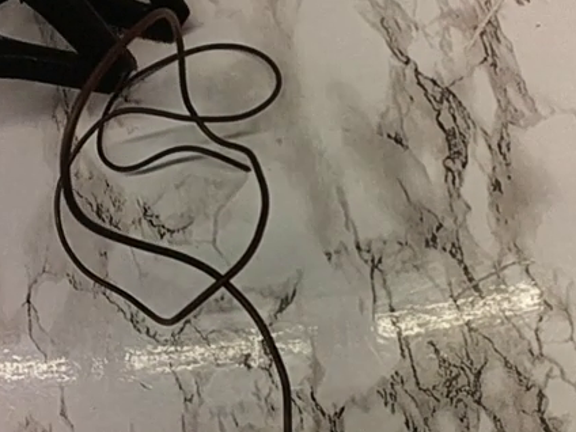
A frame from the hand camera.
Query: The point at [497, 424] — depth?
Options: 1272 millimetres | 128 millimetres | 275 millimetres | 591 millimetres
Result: 128 millimetres
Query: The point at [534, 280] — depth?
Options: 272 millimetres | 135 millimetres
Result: 135 millimetres
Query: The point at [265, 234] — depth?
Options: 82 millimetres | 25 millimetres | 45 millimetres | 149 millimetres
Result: 149 millimetres
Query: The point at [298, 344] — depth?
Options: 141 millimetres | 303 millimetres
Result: 141 millimetres
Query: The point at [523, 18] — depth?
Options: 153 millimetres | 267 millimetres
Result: 153 millimetres
